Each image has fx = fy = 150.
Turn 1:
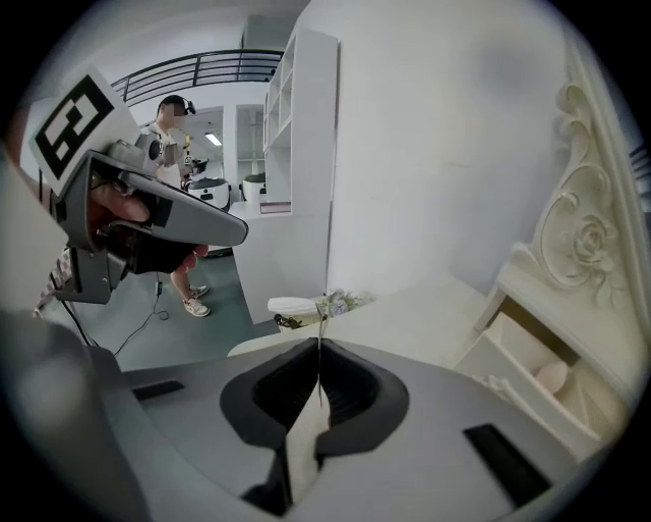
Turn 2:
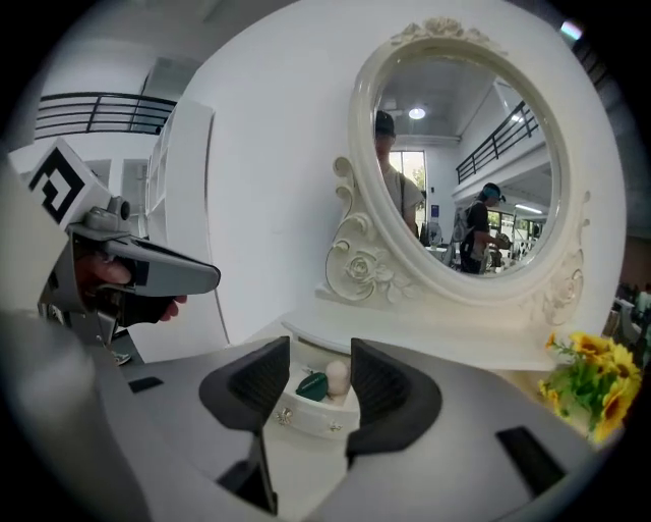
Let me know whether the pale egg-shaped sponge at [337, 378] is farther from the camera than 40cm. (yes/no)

no

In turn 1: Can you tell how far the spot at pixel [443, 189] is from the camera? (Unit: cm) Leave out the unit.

31.6

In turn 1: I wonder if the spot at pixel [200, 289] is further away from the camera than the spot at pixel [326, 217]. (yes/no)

yes

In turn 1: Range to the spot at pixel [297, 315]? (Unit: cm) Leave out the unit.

60.4

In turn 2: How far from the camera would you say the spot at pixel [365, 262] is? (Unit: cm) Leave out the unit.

29.3

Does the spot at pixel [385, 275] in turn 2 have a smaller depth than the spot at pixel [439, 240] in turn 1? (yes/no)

yes

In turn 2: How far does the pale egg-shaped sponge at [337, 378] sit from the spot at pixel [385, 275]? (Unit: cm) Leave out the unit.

20.5

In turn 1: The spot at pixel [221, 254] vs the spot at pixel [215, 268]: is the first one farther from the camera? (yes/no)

yes

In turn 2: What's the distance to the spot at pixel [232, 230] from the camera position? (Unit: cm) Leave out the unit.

67.6

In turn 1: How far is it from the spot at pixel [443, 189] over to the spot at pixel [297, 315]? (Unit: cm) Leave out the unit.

64.7

